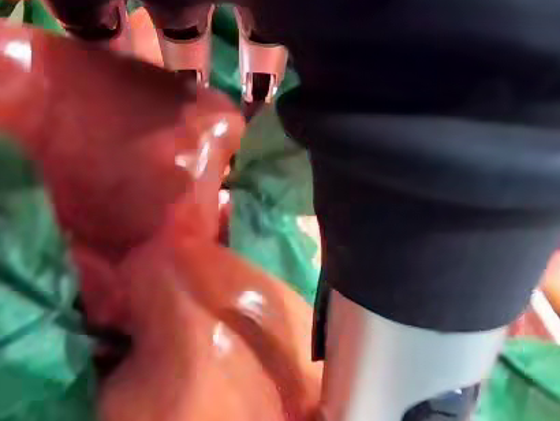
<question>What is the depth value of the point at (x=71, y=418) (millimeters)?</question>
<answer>Looks like 113 millimeters.</answer>
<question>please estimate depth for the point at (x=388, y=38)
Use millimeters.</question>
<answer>About 47 millimeters from the camera.</answer>
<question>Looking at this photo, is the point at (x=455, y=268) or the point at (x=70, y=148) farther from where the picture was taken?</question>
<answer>The point at (x=70, y=148) is further away.</answer>
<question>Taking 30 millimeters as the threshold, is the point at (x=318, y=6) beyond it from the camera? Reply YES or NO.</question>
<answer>YES.</answer>
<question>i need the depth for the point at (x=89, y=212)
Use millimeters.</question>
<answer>122 millimeters or so.</answer>
